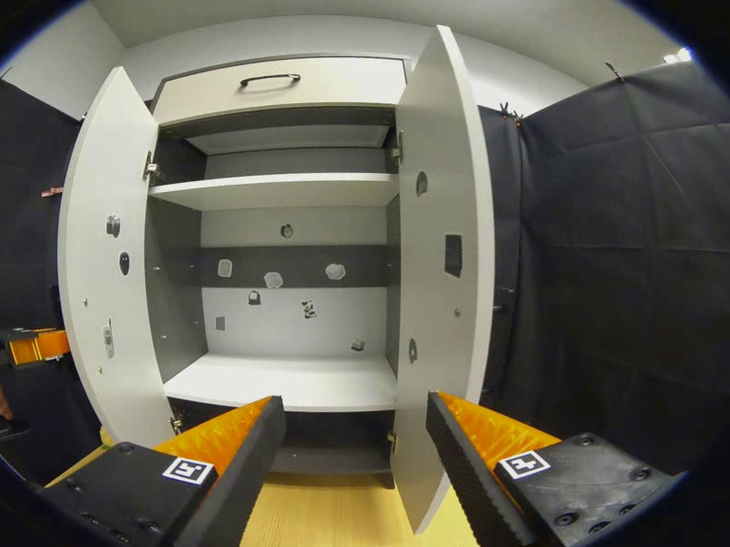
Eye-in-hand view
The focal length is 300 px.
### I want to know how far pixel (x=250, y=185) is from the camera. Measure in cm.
roughly 42.6 cm

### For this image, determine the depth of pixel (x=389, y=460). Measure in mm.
roughly 529 mm

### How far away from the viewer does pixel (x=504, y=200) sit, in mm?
roughly 904 mm

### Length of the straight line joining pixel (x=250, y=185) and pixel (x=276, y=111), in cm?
roughly 15.0 cm

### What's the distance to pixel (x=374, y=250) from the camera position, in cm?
roughly 70.4 cm

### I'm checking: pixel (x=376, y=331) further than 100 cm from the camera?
no

